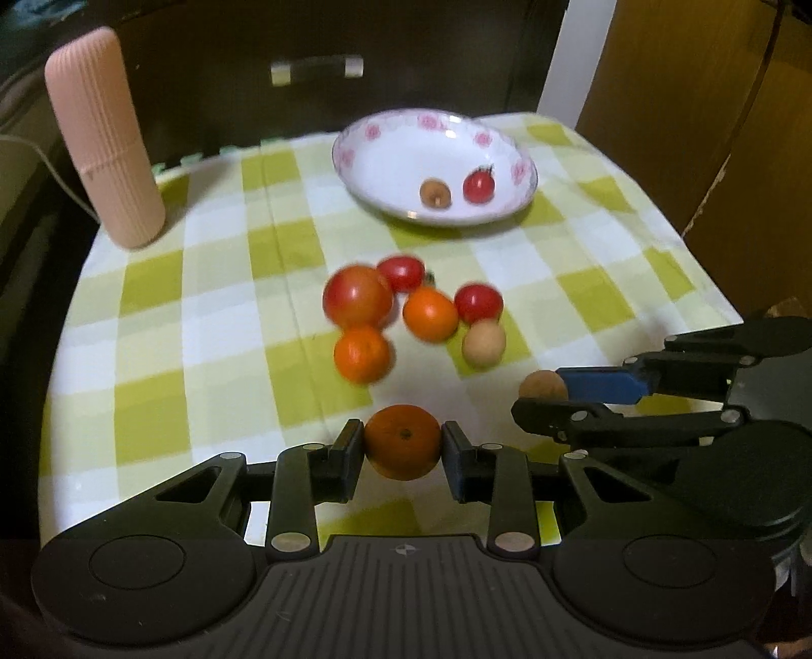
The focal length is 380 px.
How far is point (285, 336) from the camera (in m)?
0.234
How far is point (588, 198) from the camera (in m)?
0.341
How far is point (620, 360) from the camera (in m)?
0.251
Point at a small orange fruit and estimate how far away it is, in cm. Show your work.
Pixel: (401, 435)
Endpoints: (402, 404), (402, 480)
Apparent span = 480 - 404 = 76 px
True span: about 2.9 cm
Depth = focal length * true span / apparent span = 380 * 2.9 / 76 = 14.5 cm
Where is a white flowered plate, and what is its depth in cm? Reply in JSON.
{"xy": [384, 156], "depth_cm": 33.3}
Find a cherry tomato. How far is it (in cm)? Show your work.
Pixel: (475, 300)
Endpoints: (475, 283), (482, 319)
Apparent span = sqrt((482 - 475)^2 + (319 - 283)^2) = 37 px
True span: about 2.3 cm
Depth = focal length * true span / apparent span = 380 * 2.3 / 37 = 23.6 cm
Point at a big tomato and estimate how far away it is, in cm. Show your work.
Pixel: (356, 298)
Endpoints: (322, 298), (392, 293)
Apparent span = sqrt((392 - 322)^2 + (298 - 293)^2) = 70 px
True span: about 4.2 cm
Depth = focal length * true span / apparent span = 380 * 4.2 / 70 = 22.8 cm
